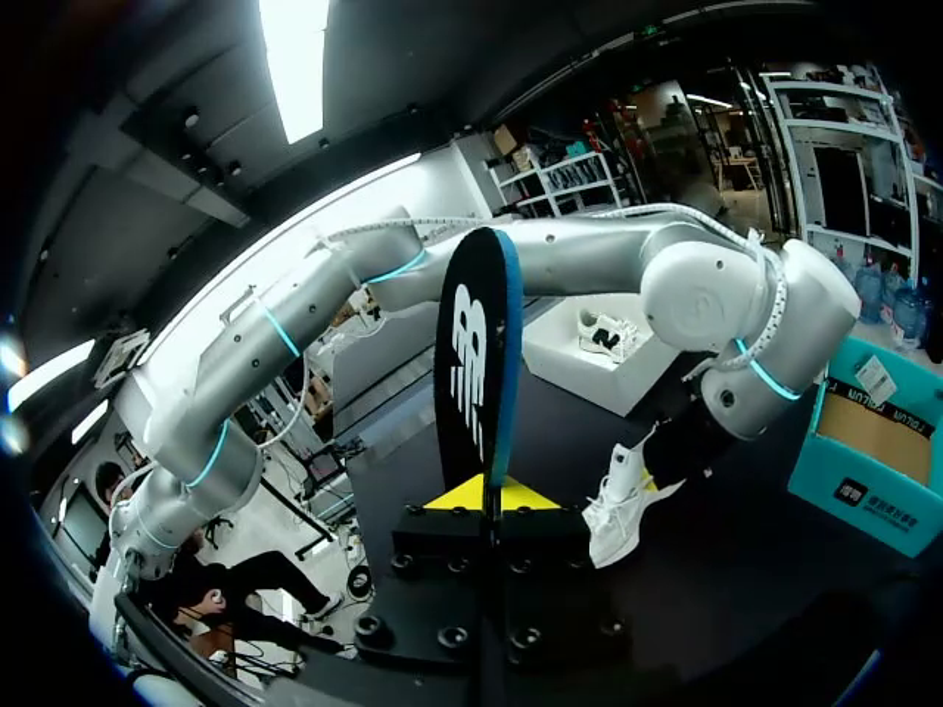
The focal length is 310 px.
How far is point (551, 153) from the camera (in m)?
3.110
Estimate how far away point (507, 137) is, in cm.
377.9
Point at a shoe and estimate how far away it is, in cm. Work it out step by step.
Position in the image: (607, 335)
Opposite edges: (601, 352), (610, 316)
Apparent span = √((610 − 601)² + (352 − 316)²) = 37 px
Real span ≈ 10.7 cm
Distance = focal length × real span ÷ apparent span = 310 × 10.7 ÷ 37 = 89.6 cm
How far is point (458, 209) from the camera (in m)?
4.621
